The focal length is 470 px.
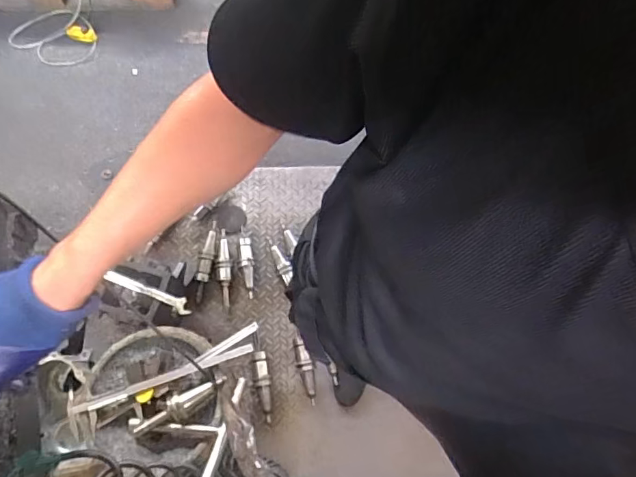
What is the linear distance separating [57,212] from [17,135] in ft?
1.121

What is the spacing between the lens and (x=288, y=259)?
1386 mm

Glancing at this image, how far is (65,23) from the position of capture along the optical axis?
6.250 feet

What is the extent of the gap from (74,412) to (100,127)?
127.4cm

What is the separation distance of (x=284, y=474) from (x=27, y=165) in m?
1.461

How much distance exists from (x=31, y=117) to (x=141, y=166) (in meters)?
1.760

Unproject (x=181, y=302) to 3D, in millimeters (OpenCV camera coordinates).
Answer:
(-342, 160, 1175)

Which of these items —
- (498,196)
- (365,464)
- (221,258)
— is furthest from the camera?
(221,258)

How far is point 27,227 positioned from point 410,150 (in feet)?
2.095

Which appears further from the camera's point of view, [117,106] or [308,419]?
[117,106]

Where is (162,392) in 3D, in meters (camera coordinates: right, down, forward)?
(-0.327, 0.324, 0.987)

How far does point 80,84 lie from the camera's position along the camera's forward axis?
74.12 inches

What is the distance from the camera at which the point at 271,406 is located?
1.283 meters

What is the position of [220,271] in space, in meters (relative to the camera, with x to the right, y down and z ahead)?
(-0.287, 0.098, 1.382)

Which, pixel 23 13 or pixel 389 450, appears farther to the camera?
pixel 23 13

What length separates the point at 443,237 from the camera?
0.276 meters

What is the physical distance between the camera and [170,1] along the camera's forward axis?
193.9 cm

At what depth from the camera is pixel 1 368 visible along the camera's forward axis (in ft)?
1.190

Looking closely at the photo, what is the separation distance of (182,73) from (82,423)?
146.7cm

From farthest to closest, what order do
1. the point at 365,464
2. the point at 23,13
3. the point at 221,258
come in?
the point at 23,13 → the point at 221,258 → the point at 365,464

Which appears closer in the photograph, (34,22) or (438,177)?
(438,177)

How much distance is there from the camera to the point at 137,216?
0.392 metres

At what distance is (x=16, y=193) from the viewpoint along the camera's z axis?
1731 millimetres
